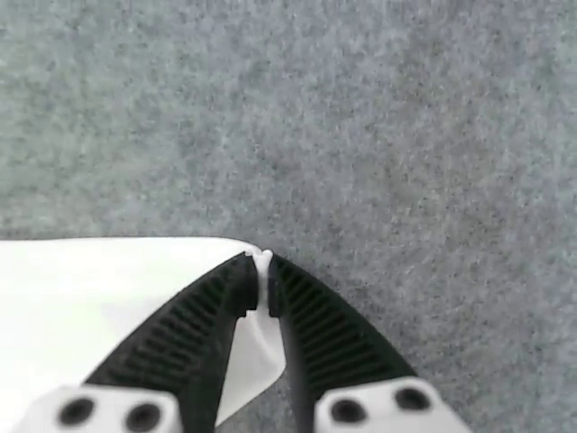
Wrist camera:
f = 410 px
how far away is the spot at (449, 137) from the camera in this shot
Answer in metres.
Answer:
0.142m
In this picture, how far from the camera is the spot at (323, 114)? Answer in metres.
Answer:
0.136m
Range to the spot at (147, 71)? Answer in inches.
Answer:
5.0in
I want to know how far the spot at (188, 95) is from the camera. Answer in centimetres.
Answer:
13.0cm
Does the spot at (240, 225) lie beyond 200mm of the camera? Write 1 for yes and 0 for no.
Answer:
0
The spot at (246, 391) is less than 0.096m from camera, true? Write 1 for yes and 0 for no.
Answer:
0
